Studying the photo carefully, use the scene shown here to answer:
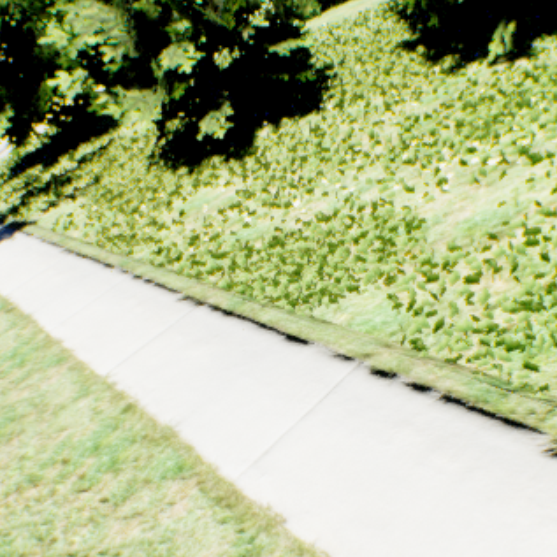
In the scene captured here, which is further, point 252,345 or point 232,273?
point 232,273

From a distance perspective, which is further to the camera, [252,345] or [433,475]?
[252,345]

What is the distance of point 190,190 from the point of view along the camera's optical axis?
9.10m

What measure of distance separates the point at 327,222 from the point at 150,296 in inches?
81.1

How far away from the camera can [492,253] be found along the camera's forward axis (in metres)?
4.35

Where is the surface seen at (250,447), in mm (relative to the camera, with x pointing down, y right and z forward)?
(1090, -177, 3475)

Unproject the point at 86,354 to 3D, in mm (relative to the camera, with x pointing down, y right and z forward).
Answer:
(782, -1890, 5586)

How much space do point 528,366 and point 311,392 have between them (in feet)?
4.45

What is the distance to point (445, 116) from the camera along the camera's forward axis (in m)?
7.30

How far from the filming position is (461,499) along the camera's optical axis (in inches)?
101

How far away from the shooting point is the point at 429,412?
3131 mm

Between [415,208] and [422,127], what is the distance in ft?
7.50

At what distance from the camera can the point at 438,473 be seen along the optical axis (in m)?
2.74

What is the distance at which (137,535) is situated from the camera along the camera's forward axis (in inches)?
125

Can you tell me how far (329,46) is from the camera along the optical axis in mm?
14793

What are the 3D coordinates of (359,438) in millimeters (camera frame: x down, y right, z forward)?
(945, 477, 3169)

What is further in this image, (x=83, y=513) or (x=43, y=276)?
(x=43, y=276)

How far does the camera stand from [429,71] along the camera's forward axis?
951cm

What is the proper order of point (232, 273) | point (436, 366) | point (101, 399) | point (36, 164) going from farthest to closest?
point (36, 164)
point (232, 273)
point (101, 399)
point (436, 366)

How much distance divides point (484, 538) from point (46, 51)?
1673cm

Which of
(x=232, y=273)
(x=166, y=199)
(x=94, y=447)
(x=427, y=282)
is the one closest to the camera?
(x=94, y=447)

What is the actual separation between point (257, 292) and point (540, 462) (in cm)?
323

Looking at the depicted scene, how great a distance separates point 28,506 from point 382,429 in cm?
259
